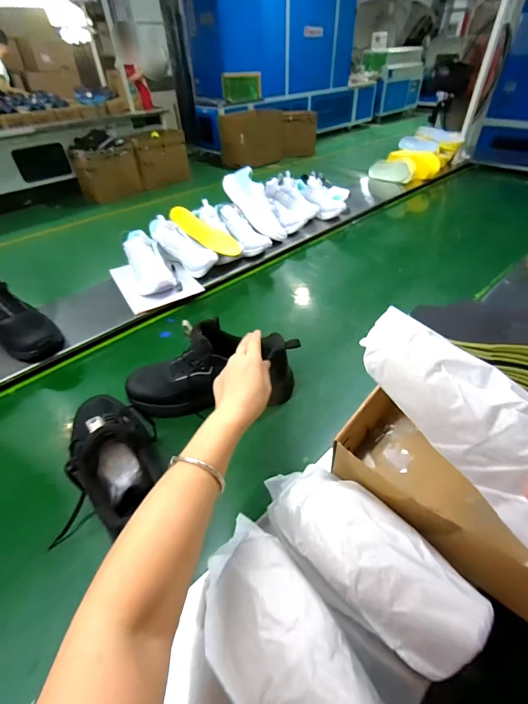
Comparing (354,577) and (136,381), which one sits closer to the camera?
(354,577)

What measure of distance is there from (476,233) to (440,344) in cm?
118.6

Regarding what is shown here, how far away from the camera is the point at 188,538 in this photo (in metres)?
0.283

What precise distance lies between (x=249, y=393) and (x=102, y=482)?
22.6 cm

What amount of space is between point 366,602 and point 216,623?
0.160 meters

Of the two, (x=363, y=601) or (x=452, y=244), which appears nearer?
(x=363, y=601)

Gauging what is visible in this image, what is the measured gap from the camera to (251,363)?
42.5cm

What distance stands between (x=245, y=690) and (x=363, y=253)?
104.3 centimetres

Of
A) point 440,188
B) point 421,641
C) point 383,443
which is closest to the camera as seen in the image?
point 421,641

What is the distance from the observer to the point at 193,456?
0.345 meters

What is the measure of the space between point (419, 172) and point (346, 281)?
0.846 m

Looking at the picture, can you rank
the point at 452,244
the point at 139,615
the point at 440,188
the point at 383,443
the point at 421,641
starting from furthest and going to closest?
the point at 440,188
the point at 452,244
the point at 383,443
the point at 421,641
the point at 139,615

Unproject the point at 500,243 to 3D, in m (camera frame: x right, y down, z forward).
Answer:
(0.790, -0.363, 1.100)

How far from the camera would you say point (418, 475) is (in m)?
0.477

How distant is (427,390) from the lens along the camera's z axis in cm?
26.1

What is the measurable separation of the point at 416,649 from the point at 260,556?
6.51 inches

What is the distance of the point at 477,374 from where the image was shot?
25.3cm

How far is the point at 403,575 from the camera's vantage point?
31.2 cm

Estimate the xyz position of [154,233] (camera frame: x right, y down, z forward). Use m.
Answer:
(-0.296, -0.318, 0.888)

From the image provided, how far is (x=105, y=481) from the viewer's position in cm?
42.8

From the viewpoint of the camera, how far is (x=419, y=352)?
26.8 cm

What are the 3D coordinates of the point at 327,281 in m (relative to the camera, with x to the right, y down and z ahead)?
(0.186, -0.207, 0.970)

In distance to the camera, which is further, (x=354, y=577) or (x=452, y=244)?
(x=452, y=244)
